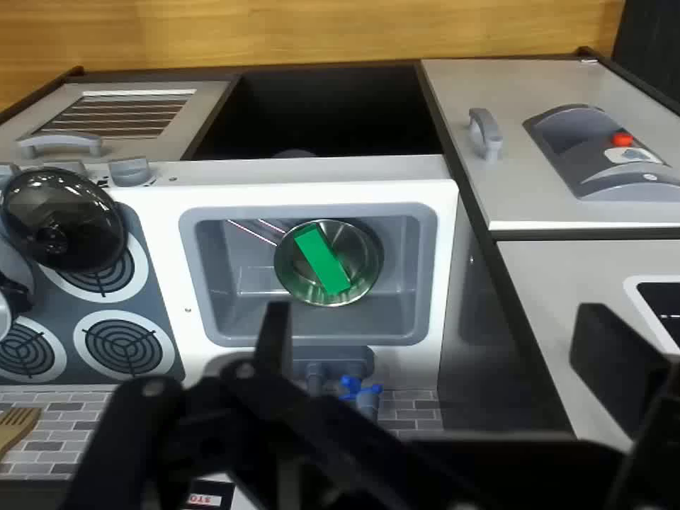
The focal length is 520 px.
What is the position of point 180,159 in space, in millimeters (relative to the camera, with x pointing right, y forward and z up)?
(-177, 576, 106)

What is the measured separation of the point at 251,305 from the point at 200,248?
0.119 meters

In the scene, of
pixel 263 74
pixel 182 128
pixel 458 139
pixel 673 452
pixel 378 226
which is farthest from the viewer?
pixel 263 74

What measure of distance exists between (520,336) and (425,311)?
0.796 feet

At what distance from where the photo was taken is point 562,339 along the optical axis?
313mm

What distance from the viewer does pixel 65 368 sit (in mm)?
649

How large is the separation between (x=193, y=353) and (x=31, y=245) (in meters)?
0.213

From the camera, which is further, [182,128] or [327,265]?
[182,128]

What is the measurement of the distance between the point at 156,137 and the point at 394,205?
325 millimetres

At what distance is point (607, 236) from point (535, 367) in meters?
0.158

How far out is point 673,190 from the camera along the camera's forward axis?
1.404 ft

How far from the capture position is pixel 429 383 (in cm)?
62.7

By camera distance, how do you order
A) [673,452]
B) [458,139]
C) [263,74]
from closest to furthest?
[673,452]
[458,139]
[263,74]

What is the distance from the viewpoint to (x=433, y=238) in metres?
0.515

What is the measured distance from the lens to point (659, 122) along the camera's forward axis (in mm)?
579

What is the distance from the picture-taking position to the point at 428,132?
66.5 cm

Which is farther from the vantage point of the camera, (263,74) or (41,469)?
(263,74)

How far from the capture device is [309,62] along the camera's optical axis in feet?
3.036

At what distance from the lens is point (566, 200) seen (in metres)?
0.437

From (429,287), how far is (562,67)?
1.480ft

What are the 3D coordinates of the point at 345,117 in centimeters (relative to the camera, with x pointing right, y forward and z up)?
(0.9, 90.2, 23.8)

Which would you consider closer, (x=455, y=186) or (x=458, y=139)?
(x=455, y=186)

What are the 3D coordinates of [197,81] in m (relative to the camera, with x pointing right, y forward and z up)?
(-0.231, 0.846, 0.282)
